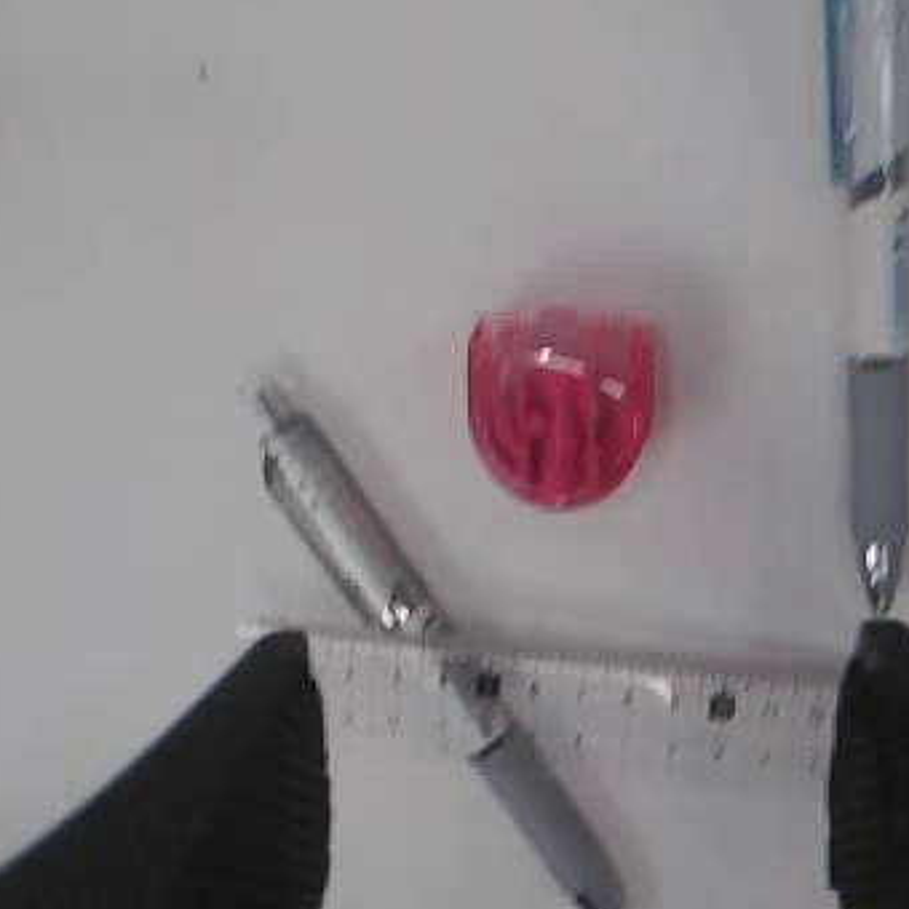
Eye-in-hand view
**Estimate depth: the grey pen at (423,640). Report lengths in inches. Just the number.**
11.2

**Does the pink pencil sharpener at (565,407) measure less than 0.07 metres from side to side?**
yep

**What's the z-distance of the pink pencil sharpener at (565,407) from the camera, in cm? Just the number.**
25.9

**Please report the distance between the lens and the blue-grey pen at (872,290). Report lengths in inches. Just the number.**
9.9

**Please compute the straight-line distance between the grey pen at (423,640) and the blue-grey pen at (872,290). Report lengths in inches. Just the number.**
4.7

